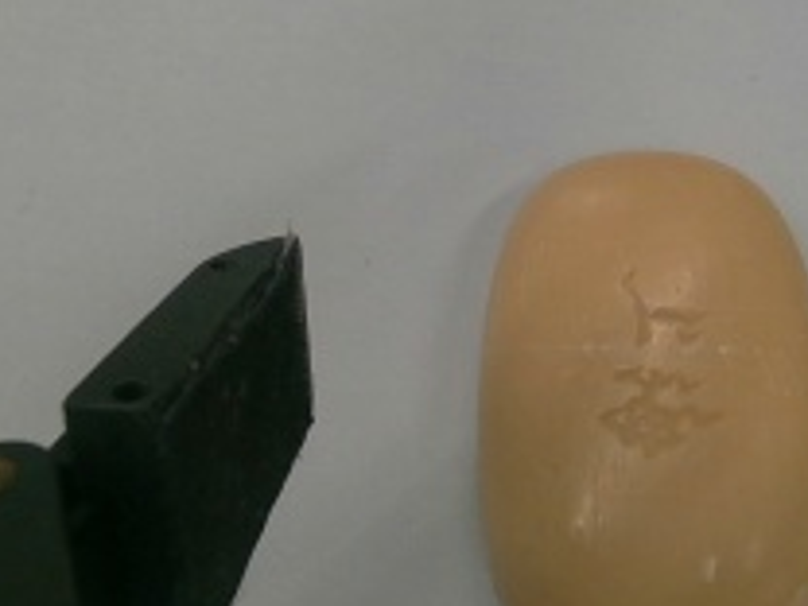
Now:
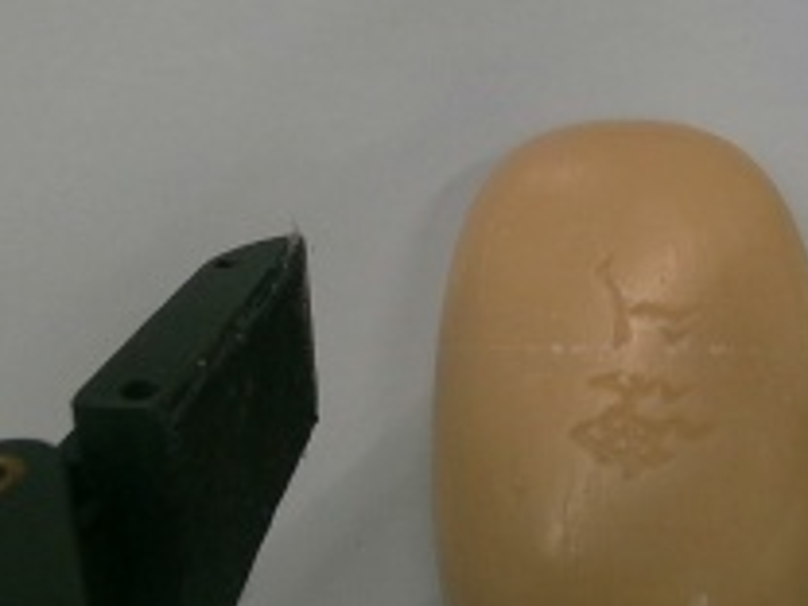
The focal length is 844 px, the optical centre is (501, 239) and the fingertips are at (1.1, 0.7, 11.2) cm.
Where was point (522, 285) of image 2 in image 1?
[556, 294]
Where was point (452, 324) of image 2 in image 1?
[495, 327]
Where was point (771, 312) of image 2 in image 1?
[773, 318]
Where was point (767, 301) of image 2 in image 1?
[770, 308]
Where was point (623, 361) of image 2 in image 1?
[644, 359]
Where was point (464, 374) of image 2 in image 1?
[506, 370]
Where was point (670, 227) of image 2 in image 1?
[686, 244]
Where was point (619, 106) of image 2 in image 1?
[640, 139]
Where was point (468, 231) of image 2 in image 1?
[506, 247]
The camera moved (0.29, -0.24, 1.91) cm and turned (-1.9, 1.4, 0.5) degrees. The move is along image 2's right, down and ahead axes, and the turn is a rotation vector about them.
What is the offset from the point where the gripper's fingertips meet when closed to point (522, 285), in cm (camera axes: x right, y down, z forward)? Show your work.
In image 1: (556, 294)
Lens distortion: small
Without the rotation = (556, 294) rotated by (1.9, -1.4, -0.5) degrees = (536, 265)
Parallax in y = 265 - 285 = -20 px
Pixels from centre = 265 - 239 = 26 px
Depth = (focal length × move down - pixels from centre × move ahead) / parallax = (844 × (-0.24) - 26 × 1.91) / (-20) = (-202.56 - 49.66) / (-20) = -252.22 / (-20) = 12.6 cm
Right of the camera = (x - centre x) × depth / focal length = (522 - 501) × 12.6 / 844 = 0.3 cm
Down from the camera = (y - centre y) × depth / focal length = (285 - 239) × 12.6 / 844 = 0.7 cm
From the fingertips = (right, down, depth) - fingertips = (0.3, 0.7, 12.6) - (1.1, 0.7, 11.2) = (-0.8, 0.0, 1.4) cm
Between the fingers? maybe
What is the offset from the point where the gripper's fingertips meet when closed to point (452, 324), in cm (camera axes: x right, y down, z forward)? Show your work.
In image 1: (495, 327)
Lens distortion: small
Without the rotation = (495, 327) rotated by (1.9, -1.4, -0.5) degrees = (475, 299)
Parallax in y = 299 - 324 = -25 px
Pixels from centre = 299 - 239 = 60 px
Depth = (focal length × move down - pixels from centre × move ahead) / parallax = (844 × (-0.24) - 60 × 1.91) / (-25) = (-202.56 - 114.6) / (-25) = -317.16 / (-25) = 12.7 cm
Right of the camera = (x - centre x) × depth / focal length = (452 - 501) × 12.7 / 844 = -0.7 cm
Down from the camera = (y - centre y) × depth / focal length = (324 - 239) × 12.7 / 844 = 1.3 cm
From the fingertips = (right, down, depth) - fingertips = (-0.7, 1.3, 12.7) - (1.1, 0.7, 11.2) = (-1.8, 0.6, 1.5) cm
Between the fingers? maybe
